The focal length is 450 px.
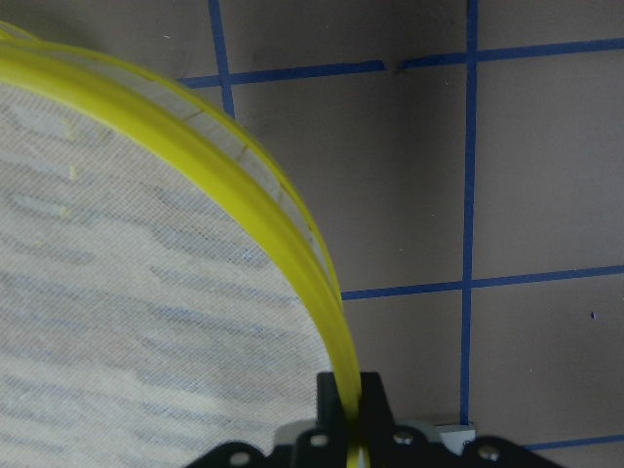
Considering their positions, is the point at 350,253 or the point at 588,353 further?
the point at 588,353

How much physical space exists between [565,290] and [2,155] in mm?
535

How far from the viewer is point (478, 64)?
430 millimetres

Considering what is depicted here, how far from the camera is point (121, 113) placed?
0.102 meters

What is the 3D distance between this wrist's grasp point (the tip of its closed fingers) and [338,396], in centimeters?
2.6

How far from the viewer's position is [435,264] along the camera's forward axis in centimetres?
49.4

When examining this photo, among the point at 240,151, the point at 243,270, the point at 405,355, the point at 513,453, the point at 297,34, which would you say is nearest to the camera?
the point at 513,453

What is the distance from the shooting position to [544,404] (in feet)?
1.831

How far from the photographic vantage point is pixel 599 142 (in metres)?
0.457

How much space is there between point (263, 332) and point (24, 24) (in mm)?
416

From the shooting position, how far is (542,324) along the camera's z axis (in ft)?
1.710

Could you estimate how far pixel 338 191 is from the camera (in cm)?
46.6

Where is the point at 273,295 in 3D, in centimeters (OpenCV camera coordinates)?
(-1.5, 2.2, 15.5)

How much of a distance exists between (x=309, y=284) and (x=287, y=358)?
0.177 feet

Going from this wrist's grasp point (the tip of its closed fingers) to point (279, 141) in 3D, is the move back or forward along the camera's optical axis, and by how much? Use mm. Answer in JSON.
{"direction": "forward", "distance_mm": 288}

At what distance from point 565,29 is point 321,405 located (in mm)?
442

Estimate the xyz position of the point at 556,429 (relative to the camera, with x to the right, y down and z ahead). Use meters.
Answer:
(0.304, 0.253, 0.572)

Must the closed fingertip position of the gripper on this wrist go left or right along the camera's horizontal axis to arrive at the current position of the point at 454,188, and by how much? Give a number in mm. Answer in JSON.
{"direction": "right", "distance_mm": 131}

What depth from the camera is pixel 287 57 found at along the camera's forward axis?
1.389 ft

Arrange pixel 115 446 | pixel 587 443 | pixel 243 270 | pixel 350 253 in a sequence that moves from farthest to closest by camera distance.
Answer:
1. pixel 587 443
2. pixel 350 253
3. pixel 115 446
4. pixel 243 270

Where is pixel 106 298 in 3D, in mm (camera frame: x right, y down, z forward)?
(-75, 24, 161)

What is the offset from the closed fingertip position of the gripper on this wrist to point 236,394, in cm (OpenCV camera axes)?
(-4.2, 0.2, 1.2)

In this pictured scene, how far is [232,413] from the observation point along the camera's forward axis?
0.174m

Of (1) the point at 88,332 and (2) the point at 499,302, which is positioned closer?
(1) the point at 88,332

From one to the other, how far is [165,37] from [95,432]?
0.355 meters

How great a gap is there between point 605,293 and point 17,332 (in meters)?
0.561

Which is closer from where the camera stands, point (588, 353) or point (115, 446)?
point (115, 446)
